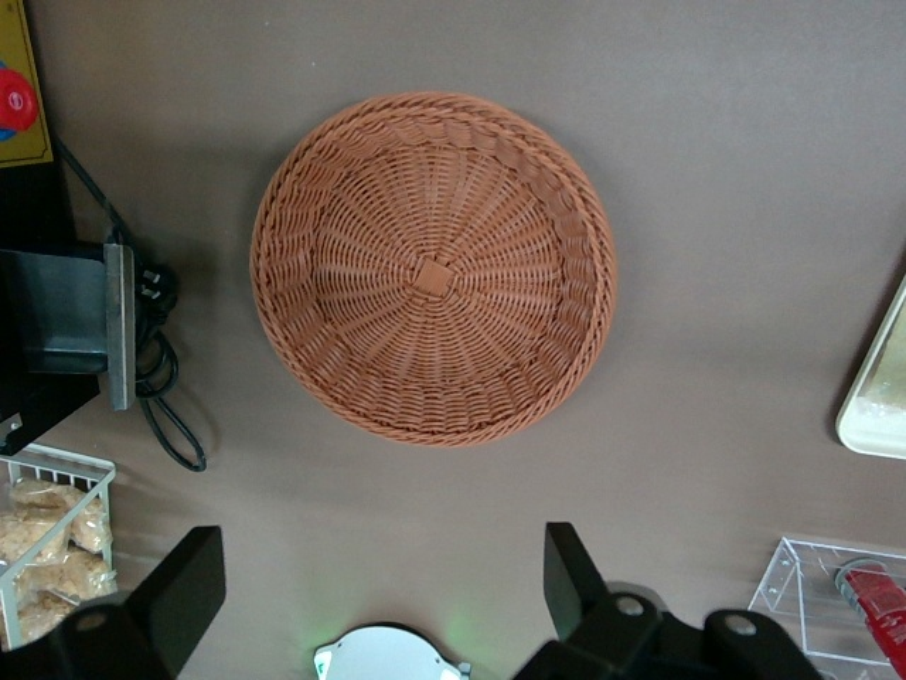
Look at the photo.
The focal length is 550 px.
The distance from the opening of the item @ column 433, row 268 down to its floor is 45 mm.
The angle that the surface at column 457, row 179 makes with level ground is 2 deg.
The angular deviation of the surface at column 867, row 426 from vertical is 88 deg.
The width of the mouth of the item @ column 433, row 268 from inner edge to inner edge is 273 mm.
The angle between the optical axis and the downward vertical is 24 deg.
